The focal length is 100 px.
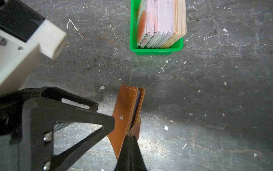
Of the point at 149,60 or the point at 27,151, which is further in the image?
the point at 149,60

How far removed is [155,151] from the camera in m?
0.194

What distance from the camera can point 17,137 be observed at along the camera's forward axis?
0.219ft

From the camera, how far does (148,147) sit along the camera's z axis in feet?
0.644

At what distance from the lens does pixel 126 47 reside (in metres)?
0.224

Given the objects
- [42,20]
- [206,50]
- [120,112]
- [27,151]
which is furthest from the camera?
[206,50]

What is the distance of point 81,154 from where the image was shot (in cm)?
9.5

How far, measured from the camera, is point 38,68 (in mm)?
251

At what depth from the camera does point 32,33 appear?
91mm

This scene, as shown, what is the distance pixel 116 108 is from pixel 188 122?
14.7 cm

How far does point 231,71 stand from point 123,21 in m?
0.254

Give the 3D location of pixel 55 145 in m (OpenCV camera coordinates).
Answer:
(-0.174, 0.130, 0.223)

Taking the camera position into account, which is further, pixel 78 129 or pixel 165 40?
pixel 78 129

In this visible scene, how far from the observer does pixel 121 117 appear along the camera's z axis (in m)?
0.161

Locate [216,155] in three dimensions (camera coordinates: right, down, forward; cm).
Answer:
(16.3, 12.2, 18.0)

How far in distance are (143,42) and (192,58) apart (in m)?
0.110

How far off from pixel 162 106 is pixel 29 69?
8.30 inches
